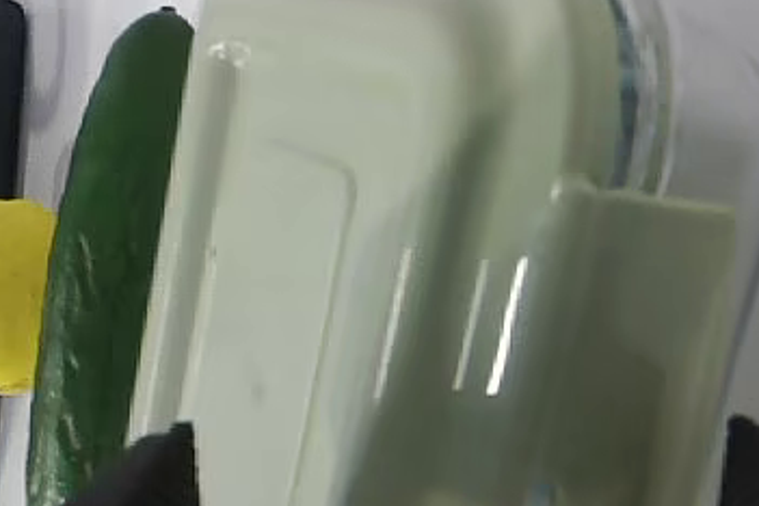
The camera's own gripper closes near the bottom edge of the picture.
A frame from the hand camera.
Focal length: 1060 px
> Looking at the image, is the cucumber situated on the gripper's left or right?
left
